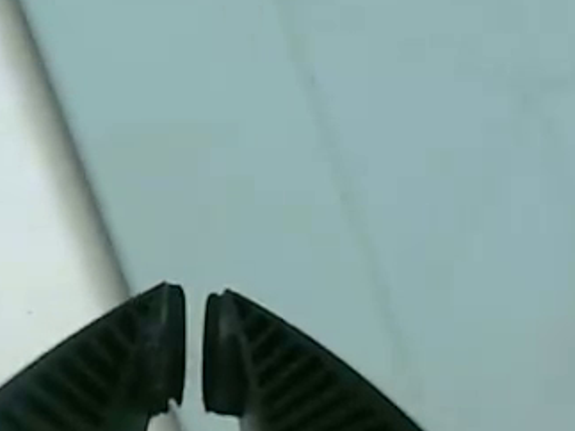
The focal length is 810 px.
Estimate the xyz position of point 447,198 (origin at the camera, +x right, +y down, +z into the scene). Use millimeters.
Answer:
(48, -5, 247)

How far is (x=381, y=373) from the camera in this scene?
23.7cm

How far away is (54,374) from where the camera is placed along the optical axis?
0.357ft

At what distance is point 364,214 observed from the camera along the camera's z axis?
0.784 feet

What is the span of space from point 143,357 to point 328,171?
5.06 inches

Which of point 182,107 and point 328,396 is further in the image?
point 182,107

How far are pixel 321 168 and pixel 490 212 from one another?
5.5cm

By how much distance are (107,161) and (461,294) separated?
0.11 meters

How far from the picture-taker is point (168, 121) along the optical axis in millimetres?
221

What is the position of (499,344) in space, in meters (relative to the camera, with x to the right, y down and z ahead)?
(0.064, 0.039, 0.252)

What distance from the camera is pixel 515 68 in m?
0.25

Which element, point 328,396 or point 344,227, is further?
point 344,227

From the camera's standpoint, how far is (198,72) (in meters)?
0.22

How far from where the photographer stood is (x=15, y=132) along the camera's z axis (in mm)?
212

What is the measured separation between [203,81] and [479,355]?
0.381 ft

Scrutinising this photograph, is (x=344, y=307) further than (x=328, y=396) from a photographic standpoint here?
Yes

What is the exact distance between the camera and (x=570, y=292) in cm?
26.0

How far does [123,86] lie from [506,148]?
117 millimetres

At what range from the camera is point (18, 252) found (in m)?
0.21

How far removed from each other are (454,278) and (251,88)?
8.4cm

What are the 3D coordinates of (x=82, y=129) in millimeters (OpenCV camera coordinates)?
(-55, -23, 214)
